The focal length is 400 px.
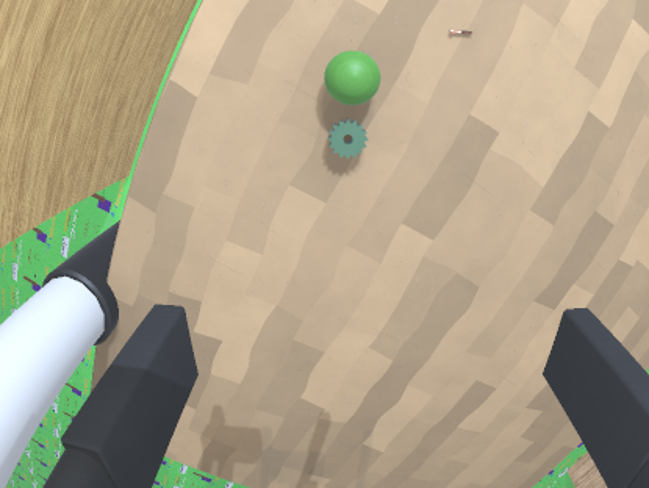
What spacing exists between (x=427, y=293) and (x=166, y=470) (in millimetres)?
2020

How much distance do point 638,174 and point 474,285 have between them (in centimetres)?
20.5

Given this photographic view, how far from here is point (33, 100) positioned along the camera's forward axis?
1.758 ft

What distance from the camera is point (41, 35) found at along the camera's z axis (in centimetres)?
46.6

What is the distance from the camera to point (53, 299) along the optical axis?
0.959 feet

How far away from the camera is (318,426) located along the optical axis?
41.5 centimetres

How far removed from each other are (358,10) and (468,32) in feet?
0.279

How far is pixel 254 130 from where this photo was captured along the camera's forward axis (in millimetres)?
297

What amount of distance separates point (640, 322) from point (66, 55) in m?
0.979

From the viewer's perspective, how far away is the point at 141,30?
2.547 ft

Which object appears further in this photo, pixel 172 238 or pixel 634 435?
pixel 172 238

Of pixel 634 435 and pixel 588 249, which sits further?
pixel 588 249

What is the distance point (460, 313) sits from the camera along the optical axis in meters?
0.356

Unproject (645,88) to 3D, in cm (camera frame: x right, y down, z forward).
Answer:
(29.9, -14.8, 26.5)

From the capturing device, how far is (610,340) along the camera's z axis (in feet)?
0.217

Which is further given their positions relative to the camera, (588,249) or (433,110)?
(588,249)

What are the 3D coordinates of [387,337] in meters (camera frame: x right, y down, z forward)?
(0.059, 0.088, 0.366)
